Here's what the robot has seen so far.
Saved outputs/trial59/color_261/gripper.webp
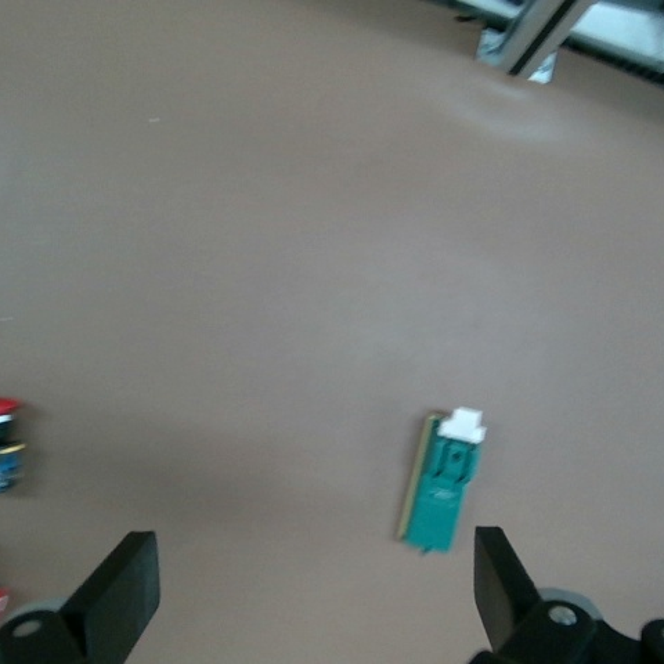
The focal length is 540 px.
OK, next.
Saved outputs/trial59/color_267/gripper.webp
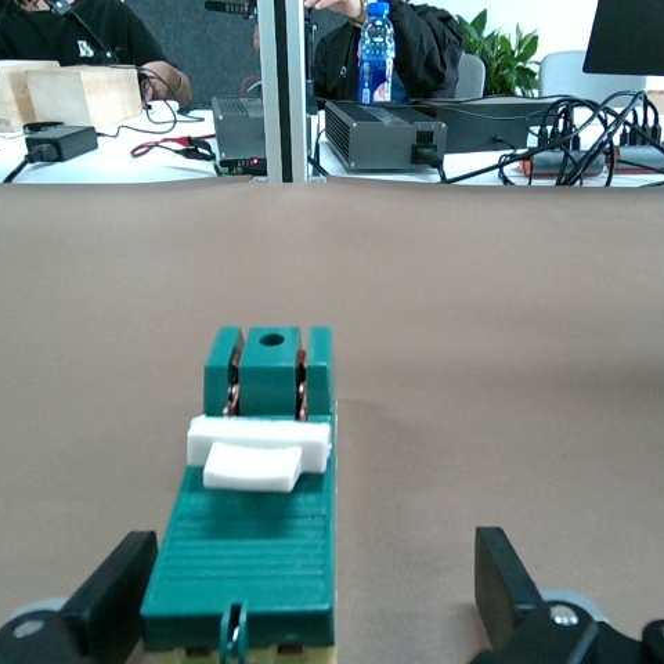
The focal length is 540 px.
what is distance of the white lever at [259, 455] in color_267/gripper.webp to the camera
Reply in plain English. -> Close to 13.8 cm.
